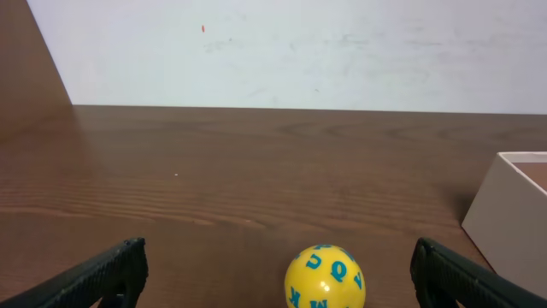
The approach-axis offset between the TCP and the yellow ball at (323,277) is 2.8in.
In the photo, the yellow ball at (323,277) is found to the right of the gripper.
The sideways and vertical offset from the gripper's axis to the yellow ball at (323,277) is 1.4in to the right and 3.8in down.
